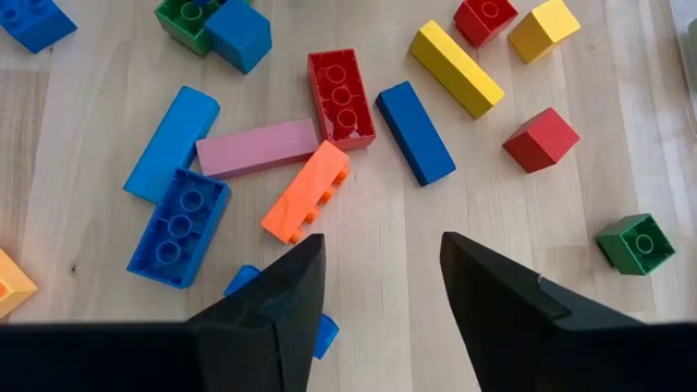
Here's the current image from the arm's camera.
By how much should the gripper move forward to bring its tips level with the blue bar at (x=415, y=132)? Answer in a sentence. The forward distance from the fingertips along the approach axis to the blue bar at (x=415, y=132) is 0.147 m.
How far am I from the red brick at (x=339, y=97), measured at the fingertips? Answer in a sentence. Measured at the fingertips, my distance to the red brick at (x=339, y=97) is 0.152 m.
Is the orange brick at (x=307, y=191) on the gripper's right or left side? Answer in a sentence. To bring the tool in line with the orange brick at (x=307, y=191), nudge it left.
